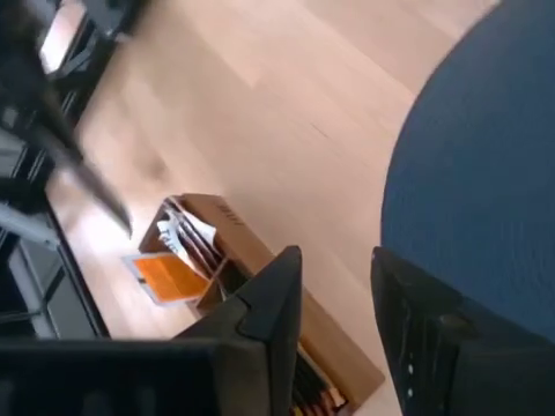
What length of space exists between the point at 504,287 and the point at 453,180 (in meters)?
0.081

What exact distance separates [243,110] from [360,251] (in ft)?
0.627

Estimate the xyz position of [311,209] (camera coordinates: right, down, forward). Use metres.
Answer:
(0.031, 0.001, 0.338)

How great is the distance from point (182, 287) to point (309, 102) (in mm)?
206

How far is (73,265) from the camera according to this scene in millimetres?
577

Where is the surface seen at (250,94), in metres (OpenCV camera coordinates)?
(-0.027, -0.117, 0.386)

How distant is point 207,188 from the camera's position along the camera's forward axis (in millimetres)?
417

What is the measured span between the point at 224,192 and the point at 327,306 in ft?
0.534

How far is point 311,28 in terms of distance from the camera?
1.132 feet

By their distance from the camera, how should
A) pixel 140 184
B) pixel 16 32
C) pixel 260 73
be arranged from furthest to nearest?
1. pixel 140 184
2. pixel 260 73
3. pixel 16 32

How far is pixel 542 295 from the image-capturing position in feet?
0.754

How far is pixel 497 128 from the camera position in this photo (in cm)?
25.0

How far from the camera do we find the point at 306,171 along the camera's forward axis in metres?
0.342

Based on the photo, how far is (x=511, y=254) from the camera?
242 mm

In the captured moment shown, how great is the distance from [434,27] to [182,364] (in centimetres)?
31.6

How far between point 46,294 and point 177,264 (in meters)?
2.433

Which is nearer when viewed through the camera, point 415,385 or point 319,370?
point 415,385

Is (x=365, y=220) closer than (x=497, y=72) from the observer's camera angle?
No

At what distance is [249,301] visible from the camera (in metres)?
0.072

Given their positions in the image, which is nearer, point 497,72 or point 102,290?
point 497,72

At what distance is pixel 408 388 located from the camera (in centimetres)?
7.9

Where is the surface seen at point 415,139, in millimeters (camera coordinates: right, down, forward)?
(108, -54, 284)

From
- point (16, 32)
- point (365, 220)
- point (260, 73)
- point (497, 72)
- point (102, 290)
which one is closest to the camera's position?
point (16, 32)
